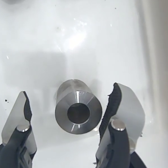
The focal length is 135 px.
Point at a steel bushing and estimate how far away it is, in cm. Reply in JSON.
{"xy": [78, 114], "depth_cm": 10.6}
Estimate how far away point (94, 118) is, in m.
0.107
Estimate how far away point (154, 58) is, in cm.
13.3
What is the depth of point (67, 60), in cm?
14.2
